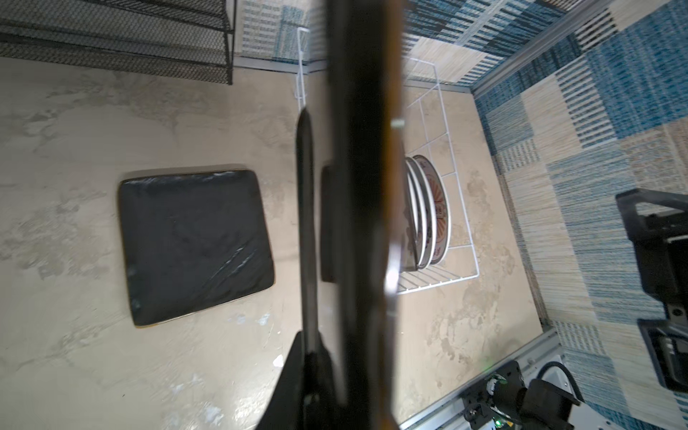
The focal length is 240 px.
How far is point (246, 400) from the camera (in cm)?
37.5
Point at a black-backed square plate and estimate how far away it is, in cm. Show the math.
Pixel: (192, 220)
Edges: (187, 174), (204, 308)
Size in the image = √((204 − 187)² + (308 − 174)²) = 135 px
Physical size ≈ 20.1 cm
Distance = focal length × physical size / size in the image = 240 × 20.1 / 135 = 35.7 cm
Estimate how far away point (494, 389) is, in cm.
53.3
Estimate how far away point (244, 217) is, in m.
0.416
